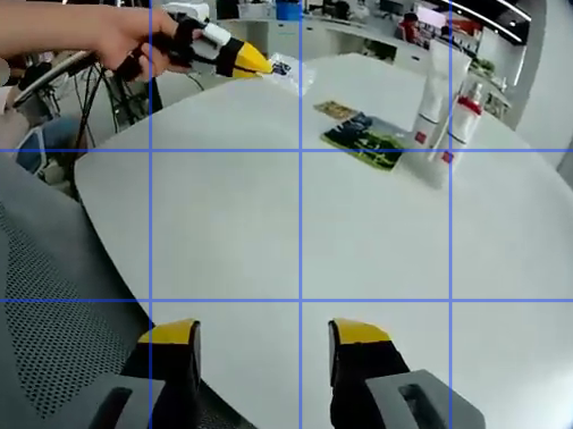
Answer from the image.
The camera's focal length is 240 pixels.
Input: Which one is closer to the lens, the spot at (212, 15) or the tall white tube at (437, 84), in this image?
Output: The nearer one is the tall white tube at (437, 84).
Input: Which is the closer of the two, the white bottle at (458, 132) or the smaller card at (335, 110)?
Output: Closer: the white bottle
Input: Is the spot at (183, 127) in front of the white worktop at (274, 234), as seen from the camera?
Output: no
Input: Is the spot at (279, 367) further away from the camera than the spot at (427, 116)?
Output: no
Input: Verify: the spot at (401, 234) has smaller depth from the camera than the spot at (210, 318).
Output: no
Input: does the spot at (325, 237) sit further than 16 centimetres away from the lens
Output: yes
